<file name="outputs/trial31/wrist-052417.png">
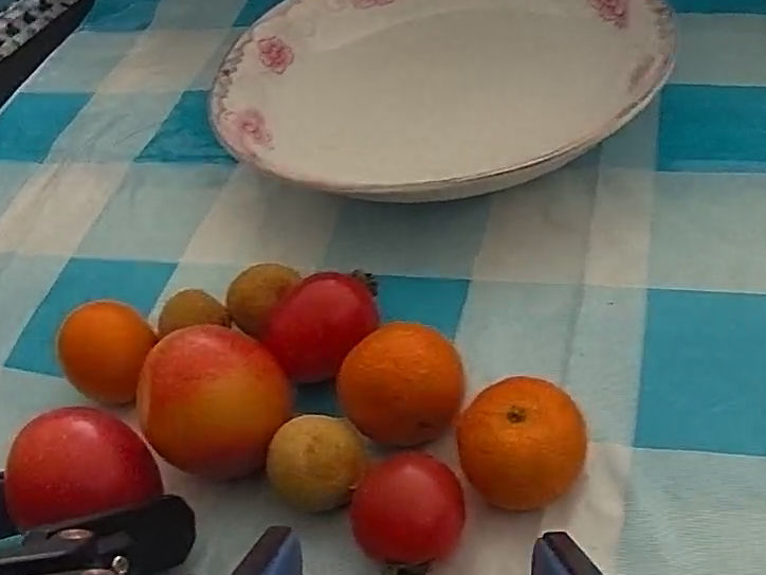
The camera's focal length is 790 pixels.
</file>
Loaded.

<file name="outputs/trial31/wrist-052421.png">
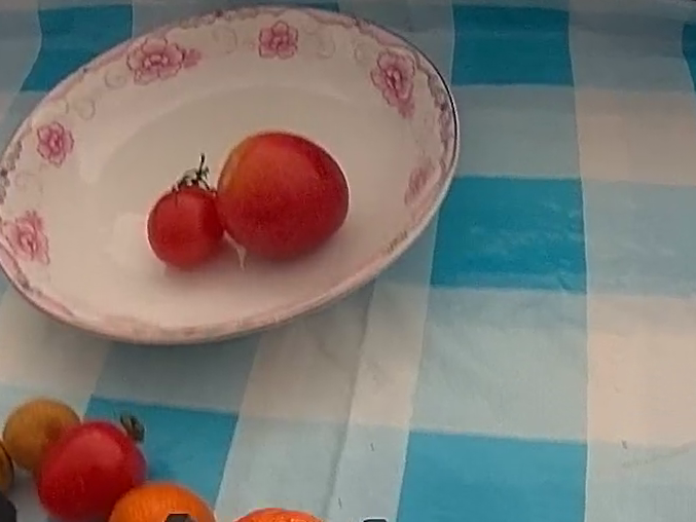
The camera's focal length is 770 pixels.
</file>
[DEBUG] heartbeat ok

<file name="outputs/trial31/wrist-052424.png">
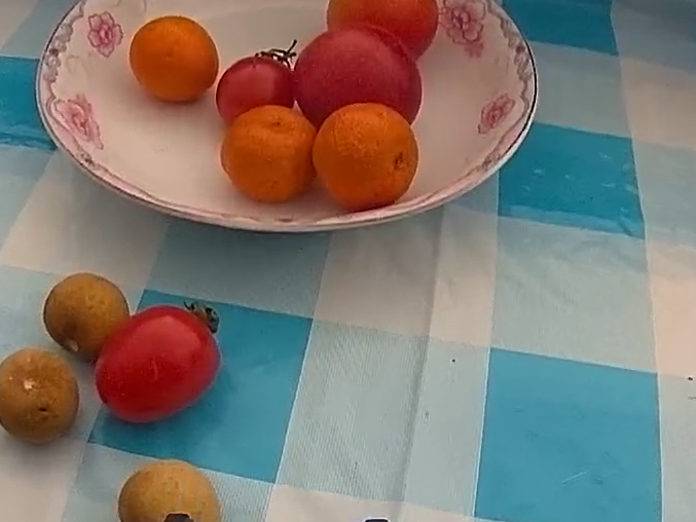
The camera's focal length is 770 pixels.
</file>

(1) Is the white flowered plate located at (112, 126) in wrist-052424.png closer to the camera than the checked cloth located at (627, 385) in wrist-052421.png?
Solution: No
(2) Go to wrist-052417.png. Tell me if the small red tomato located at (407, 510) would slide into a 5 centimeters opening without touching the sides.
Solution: Yes
